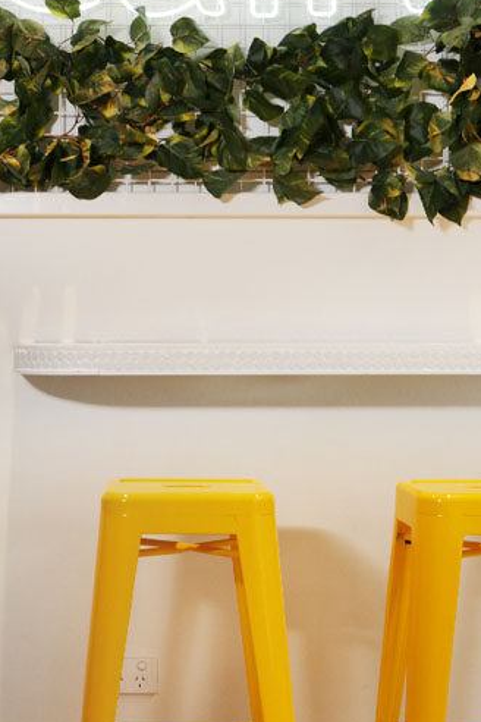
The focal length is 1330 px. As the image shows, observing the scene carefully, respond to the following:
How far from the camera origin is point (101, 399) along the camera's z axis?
3068 mm

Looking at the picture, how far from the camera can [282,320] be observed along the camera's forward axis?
3093 millimetres

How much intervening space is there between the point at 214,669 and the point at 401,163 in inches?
47.9

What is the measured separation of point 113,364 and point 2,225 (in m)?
0.43

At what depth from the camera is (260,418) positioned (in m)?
3.11

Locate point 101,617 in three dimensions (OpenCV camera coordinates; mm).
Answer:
(-249, 449, 2460)

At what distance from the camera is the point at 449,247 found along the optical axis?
3115mm

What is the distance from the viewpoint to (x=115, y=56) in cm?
296

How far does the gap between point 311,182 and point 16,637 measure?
1223mm

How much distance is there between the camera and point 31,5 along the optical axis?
300 centimetres

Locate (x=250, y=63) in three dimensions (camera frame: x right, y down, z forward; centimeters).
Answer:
(2, -68, 301)

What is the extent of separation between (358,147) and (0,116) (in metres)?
0.82

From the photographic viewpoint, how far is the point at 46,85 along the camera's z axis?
9.65 ft

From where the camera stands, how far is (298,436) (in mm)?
3123

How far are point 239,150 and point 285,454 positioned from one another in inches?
27.5

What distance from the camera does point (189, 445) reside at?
310 centimetres

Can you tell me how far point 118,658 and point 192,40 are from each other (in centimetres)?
136

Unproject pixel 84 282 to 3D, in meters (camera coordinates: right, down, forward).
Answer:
(-0.36, -0.18, 3.05)
